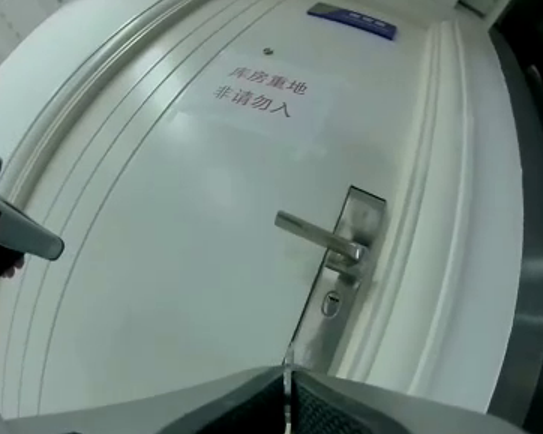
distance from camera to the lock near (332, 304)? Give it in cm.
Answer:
31.9 centimetres
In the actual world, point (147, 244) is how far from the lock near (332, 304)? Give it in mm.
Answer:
330 millimetres
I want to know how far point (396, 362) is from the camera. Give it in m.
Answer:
0.244 metres
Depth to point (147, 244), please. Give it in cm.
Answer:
37.9 centimetres
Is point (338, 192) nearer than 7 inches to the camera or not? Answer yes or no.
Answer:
No
